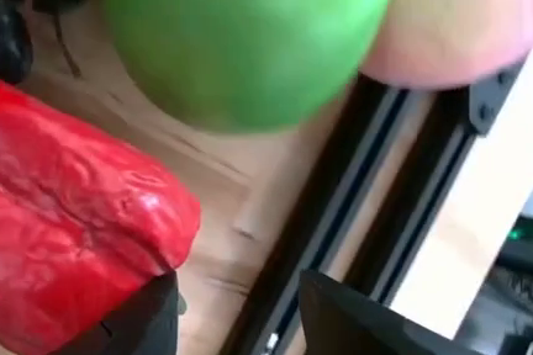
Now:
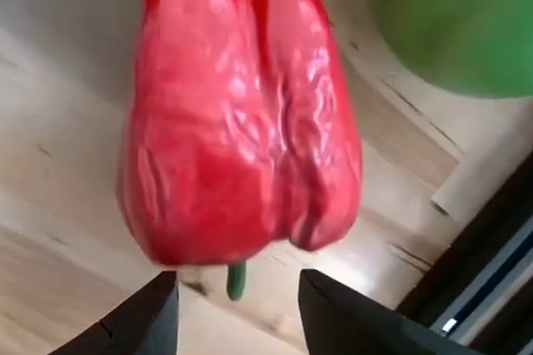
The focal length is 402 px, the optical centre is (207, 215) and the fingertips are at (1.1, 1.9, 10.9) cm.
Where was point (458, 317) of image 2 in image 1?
[280, 330]
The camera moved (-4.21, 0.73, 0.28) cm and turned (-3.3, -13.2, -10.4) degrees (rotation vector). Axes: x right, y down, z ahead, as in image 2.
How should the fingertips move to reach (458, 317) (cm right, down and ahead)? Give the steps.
In image 1: (280, 330)
Lens distortion: small
Without the rotation = (280, 330) rotated by (3.3, 13.2, 10.4) degrees = (357, 332)
Disparity in x = 357 - 458 = -101 px
Pixels from centre = 357 - 207 = 150 px
Depth = (focal length · move right - pixels from centre · move ahead) / disparity = (402 · (-4.21) - 150 · 0.28) / (-101) = (-1692.42 - 42) / (-101) = -1734.42 / (-101) = 17.2 cm
Right of the camera = (x - centre x) · depth / focal length = (458 - 207) · 17.2 / 402 = 10.7 cm
Down from the camera = (y - centre y) · depth / focal length = (317 - 215) · 17.2 / 402 = 4.4 cm
From the fingertips = (right, down, depth) - fingertips = (10.7, 4.4, 17.2) - (1.1, 1.9, 10.9) = (9.6, 2.5, 6.3) cm
Between the fingers? no
